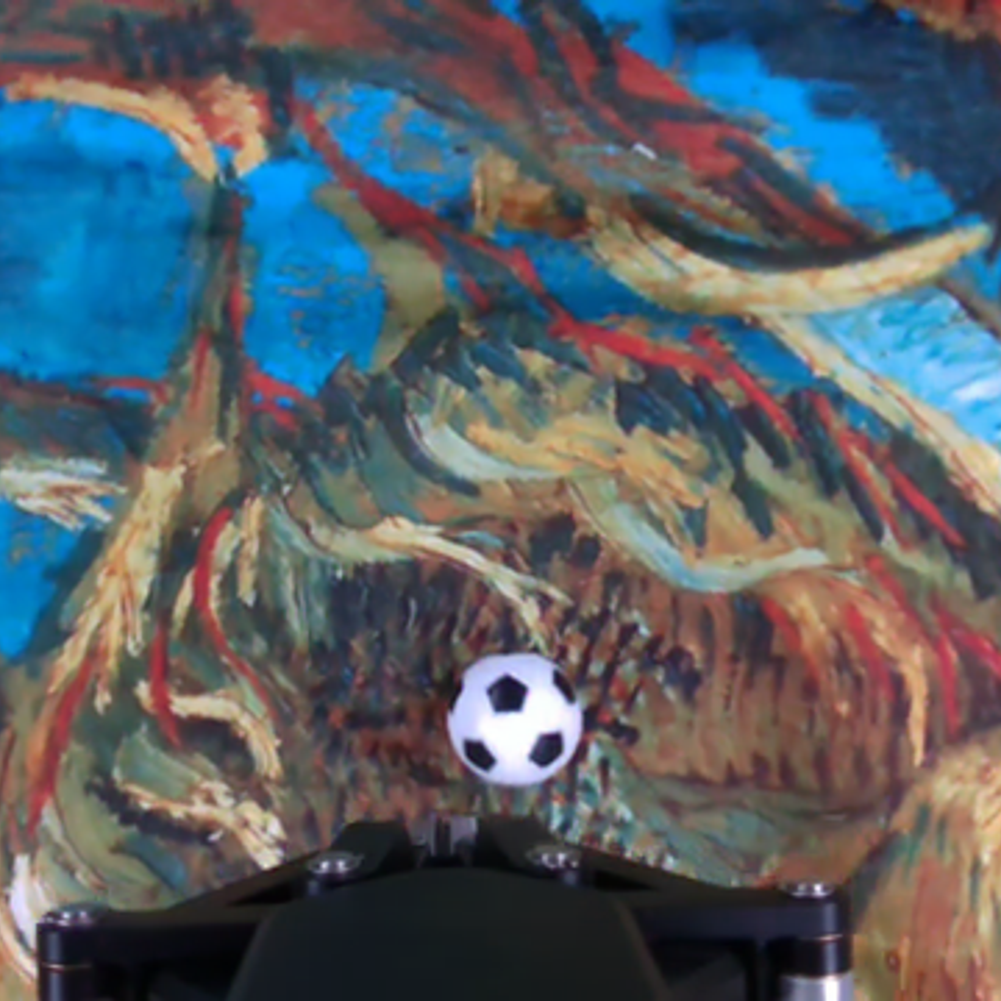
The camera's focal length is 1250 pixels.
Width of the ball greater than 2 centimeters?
Yes

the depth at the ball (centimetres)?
32.3 centimeters

